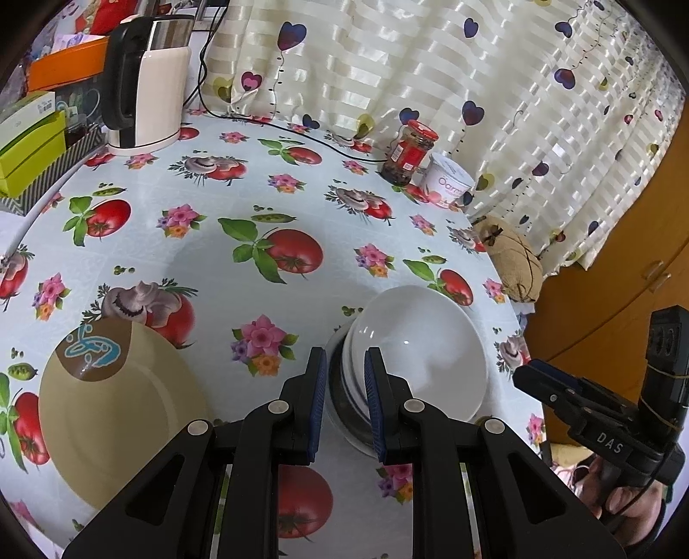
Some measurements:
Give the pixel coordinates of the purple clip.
Purple clip not found.
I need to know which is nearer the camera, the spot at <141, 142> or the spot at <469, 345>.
spot at <469, 345>
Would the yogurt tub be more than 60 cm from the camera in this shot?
Nope.
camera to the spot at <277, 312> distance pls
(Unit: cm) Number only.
24.1
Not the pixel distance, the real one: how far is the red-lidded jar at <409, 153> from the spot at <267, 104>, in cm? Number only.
31.8
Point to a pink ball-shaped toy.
Pink ball-shaped toy not visible.
